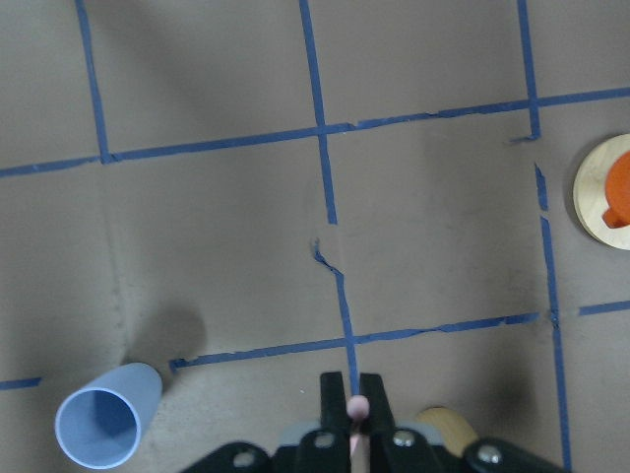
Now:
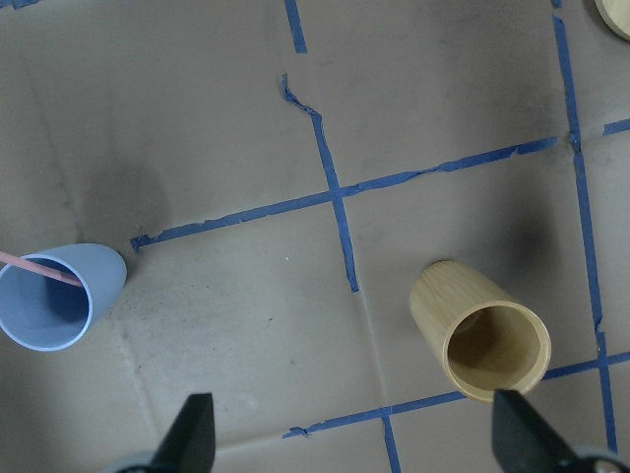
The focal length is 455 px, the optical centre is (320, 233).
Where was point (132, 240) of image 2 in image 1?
[170, 362]
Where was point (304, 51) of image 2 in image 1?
[335, 223]
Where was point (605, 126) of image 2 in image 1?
[580, 308]
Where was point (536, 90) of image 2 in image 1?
[524, 273]
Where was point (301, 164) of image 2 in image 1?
[323, 313]
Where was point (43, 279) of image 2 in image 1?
[93, 395]
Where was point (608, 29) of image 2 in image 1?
[586, 231]
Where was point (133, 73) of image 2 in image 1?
[193, 226]
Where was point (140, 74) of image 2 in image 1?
[199, 227]
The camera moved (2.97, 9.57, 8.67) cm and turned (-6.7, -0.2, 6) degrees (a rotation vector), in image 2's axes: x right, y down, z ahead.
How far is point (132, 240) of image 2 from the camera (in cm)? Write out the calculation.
Match in image 1: (170, 362)
Lens distortion: small
Corrected for the turn = (170, 362) rotated by (6.7, 0.2, -6) degrees = (187, 320)
Shift in y = 320 − 240 = 80 px
Pixels from centre = 320 − 233 = 87 px
Depth = (focal length × move down − pixels from centre × move ahead) / shift = (455 × 9.57 − 87 × 8.67) / 80 = (4354.35 − 754.29) / 80 = 3600.06 / 80 = 45.0 cm
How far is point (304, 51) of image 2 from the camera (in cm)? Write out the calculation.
Match in image 1: (335, 223)
Lens distortion: small
Corrected for the turn = (335, 223) rotated by (6.7, 0.2, -6) degrees = (333, 168)
Shift in y = 168 − 51 = 117 px
Pixels from centre = 168 − 233 = -65 px
Depth = (focal length × move down − pixels from centre × move ahead) / shift = (455 × 9.57 − (-65) × 8.67) / 117 = (4354.35 − (-563.55)) / 117 = 4917.9 / 117 = 42.0 cm
